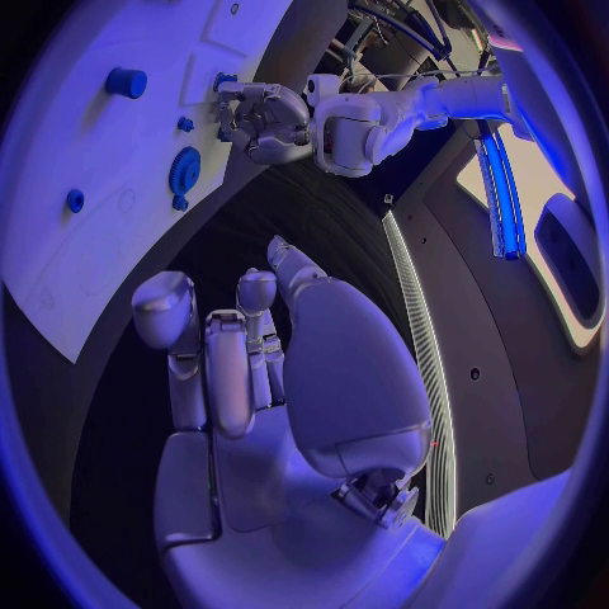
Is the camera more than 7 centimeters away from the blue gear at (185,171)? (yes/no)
yes
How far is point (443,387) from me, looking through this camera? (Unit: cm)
101.3 centimeters
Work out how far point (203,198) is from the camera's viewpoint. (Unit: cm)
30.9 centimeters
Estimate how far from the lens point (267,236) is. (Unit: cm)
102.3 centimeters
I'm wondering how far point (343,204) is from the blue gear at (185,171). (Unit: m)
2.110 meters
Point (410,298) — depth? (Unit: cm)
168.0 centimeters
